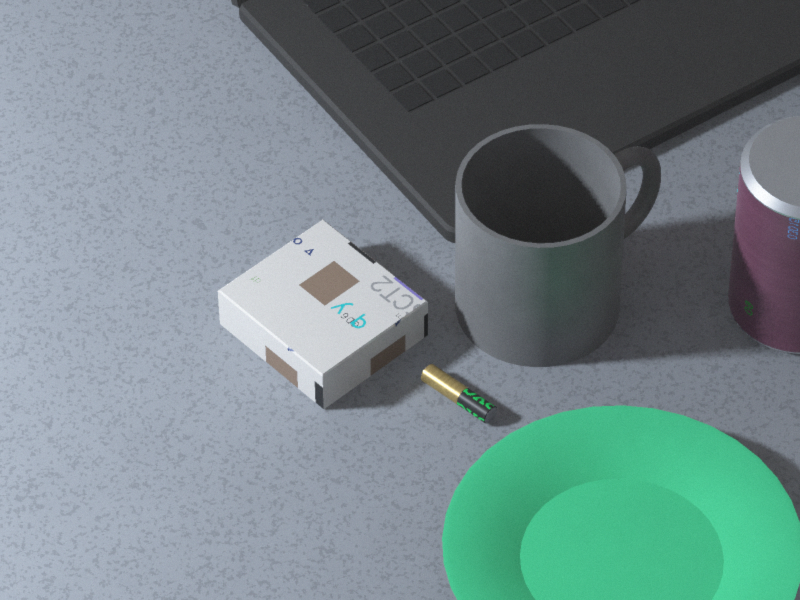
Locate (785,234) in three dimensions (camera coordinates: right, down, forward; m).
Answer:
(0.194, -0.033, 1.785)

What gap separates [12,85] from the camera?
199.2cm

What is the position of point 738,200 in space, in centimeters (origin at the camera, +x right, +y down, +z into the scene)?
(17.3, -5.1, 181.0)

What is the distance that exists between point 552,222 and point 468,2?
0.185 meters

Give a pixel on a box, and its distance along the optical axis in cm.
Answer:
(323, 313), 183.8 cm

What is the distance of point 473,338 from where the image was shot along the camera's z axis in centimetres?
185.7

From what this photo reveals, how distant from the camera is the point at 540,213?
74.19 inches

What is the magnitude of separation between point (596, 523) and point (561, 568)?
0.111 ft

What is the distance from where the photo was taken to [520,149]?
1846 mm

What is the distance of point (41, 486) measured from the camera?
179.8 centimetres

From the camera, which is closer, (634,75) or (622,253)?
(622,253)

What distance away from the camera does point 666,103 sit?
1.961 m

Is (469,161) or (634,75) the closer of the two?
(469,161)

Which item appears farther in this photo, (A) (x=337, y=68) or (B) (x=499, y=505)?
(A) (x=337, y=68)

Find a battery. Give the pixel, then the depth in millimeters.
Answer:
(459, 393), 1824 millimeters

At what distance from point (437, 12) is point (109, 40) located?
18.7cm

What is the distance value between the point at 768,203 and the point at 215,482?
1.027ft

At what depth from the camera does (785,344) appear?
6.050 feet

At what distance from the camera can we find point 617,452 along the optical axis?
179.7cm
